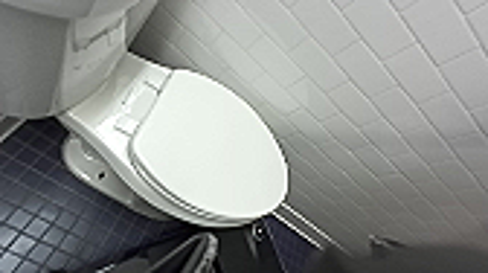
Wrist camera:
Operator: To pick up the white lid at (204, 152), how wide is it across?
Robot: 413 millimeters
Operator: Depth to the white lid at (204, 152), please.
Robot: 639 millimeters
